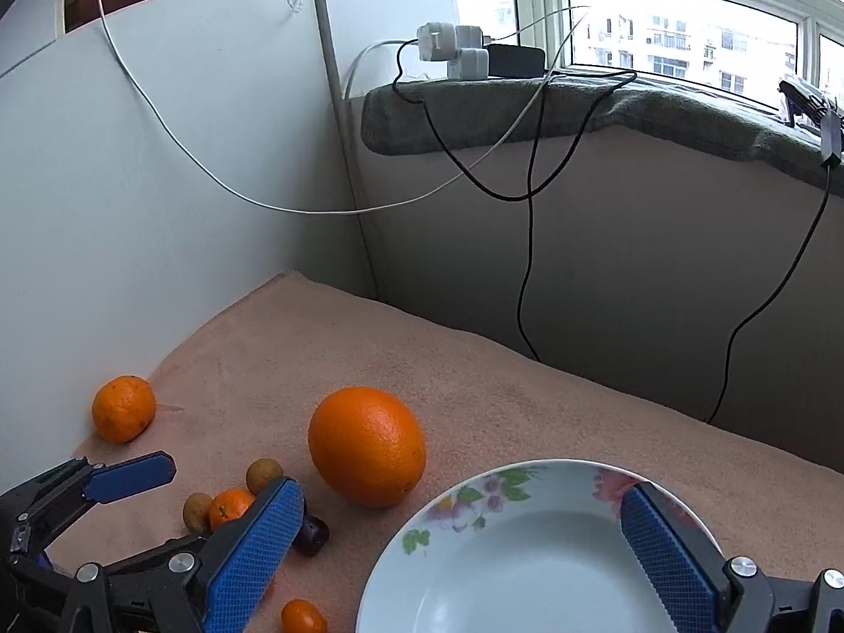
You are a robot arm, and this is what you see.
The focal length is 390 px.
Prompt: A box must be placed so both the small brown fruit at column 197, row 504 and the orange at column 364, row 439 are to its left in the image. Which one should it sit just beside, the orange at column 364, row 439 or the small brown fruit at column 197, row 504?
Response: the orange

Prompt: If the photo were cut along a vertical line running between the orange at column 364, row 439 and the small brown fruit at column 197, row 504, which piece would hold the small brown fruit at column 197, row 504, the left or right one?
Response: left

